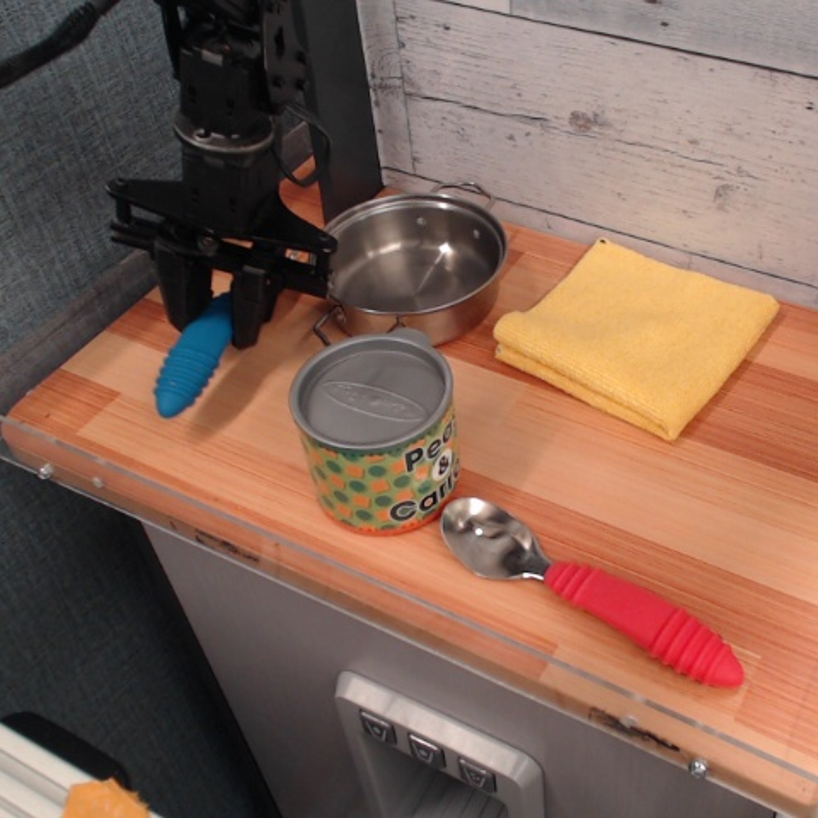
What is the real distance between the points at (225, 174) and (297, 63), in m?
0.055
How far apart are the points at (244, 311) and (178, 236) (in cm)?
4.4
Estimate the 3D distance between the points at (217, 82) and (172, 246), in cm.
8.6
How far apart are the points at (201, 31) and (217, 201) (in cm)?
6.9
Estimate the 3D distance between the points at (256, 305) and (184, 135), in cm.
8.6
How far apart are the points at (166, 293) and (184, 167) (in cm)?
6.9
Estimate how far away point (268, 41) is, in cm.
39.3
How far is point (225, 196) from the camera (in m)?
0.443
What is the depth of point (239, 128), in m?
0.419
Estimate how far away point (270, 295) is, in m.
0.473
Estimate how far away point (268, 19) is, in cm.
38.6
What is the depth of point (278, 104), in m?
0.424
